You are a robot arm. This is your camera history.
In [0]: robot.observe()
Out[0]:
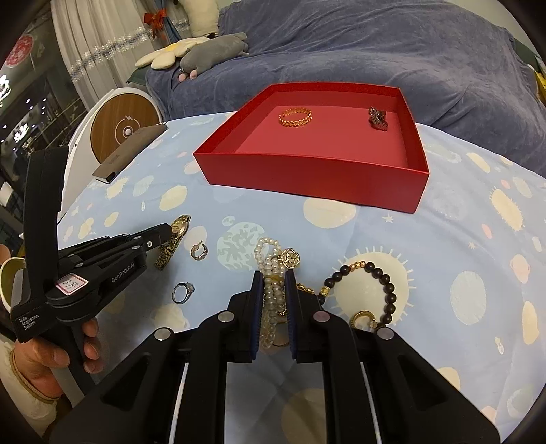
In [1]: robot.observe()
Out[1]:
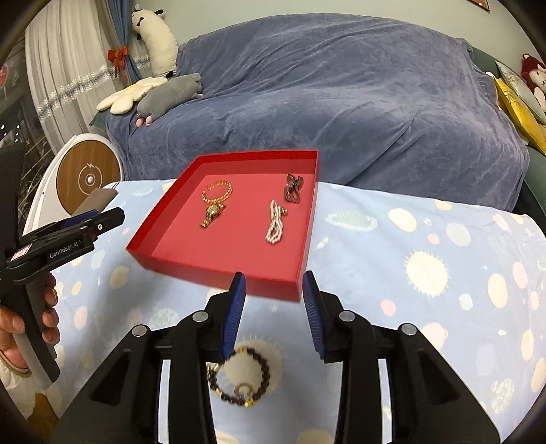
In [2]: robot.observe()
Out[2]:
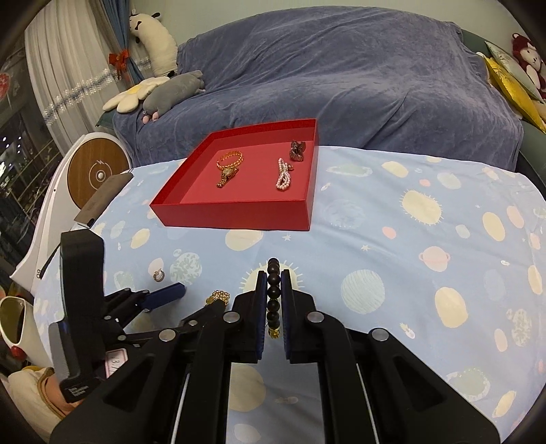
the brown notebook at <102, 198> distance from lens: 44.8 centimeters
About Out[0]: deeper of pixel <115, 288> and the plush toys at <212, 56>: The plush toys at <212, 56>
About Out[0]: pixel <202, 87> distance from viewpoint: 83.5 centimeters
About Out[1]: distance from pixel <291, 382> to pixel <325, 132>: 70.0 centimeters
